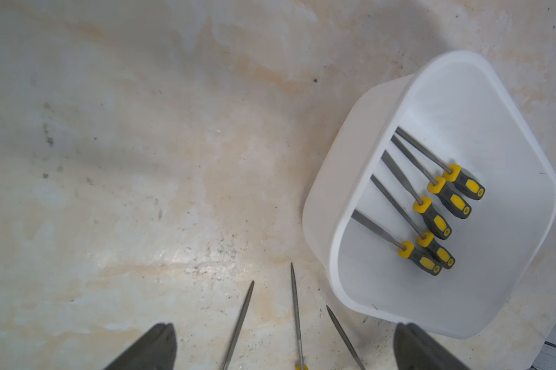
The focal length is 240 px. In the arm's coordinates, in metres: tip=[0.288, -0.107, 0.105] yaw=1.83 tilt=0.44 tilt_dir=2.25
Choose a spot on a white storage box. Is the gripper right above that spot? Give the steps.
White storage box: at (451, 104)
Going straight down, the gripper lands at: (227, 230)
Offset right in the image ≈ 0.168 m
Offset up in the image ≈ 0.084 m
Image right, in the arm's axes = (cos(yaw), sin(yaw)) = (cos(1.83), sin(1.83)) = (-0.256, 0.967)
Image up, in the arm's axes = (-sin(yaw), cos(yaw)) = (-0.967, -0.256)
Move = offset right · image right + offset up · image up = 0.168 · (-0.256, 0.967) + 0.084 · (-0.967, -0.256) = (-0.124, 0.141) m
Goal = tip + move = (0.288, -0.107) + (-0.124, 0.141) = (0.164, 0.034) m
Length of the move = √((-0.124)² + 0.141²) = 0.188 m
Lined up (within 0.02 m)? 0.188 ≥ 0.02, so no
